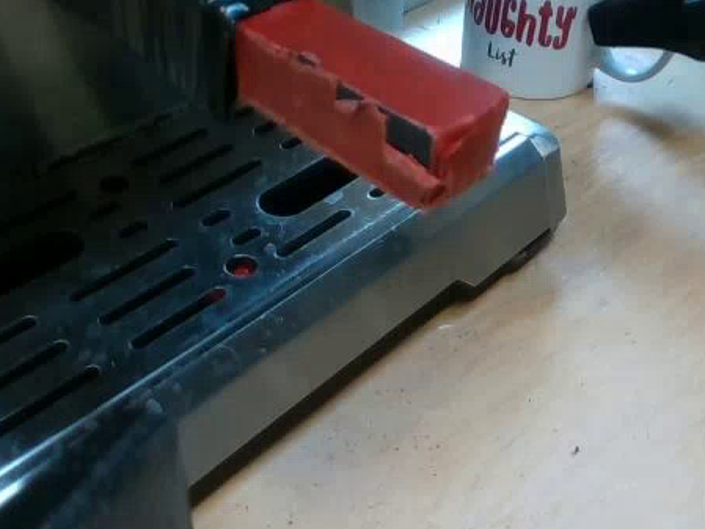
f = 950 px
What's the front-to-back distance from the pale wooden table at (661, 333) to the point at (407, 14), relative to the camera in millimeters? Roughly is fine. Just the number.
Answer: 221
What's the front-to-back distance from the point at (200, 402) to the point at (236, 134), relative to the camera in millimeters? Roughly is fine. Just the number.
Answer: 104
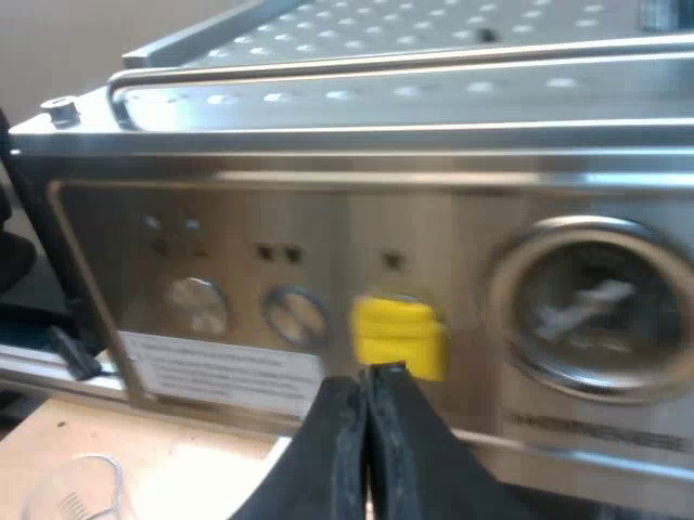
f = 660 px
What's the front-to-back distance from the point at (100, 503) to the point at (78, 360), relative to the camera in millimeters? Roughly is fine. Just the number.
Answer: 113
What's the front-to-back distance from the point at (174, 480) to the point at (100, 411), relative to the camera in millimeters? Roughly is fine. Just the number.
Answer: 85
